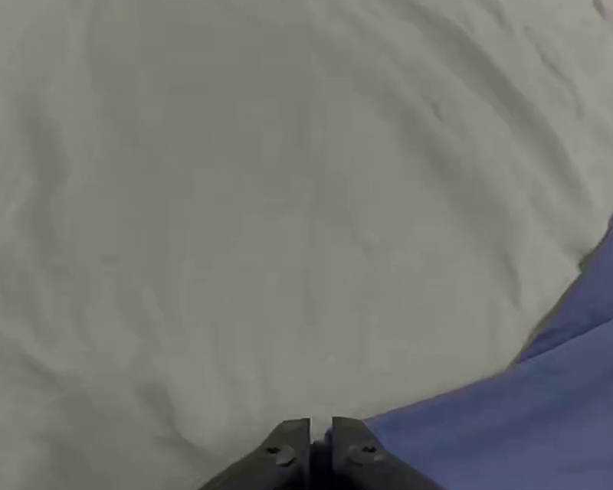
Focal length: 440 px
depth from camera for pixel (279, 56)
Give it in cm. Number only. 26.4
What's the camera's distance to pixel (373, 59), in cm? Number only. 27.0
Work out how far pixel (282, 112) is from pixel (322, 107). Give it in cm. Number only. 2.4
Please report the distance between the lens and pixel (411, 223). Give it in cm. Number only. 20.1
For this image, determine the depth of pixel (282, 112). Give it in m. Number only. 0.235
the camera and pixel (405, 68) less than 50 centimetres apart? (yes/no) yes
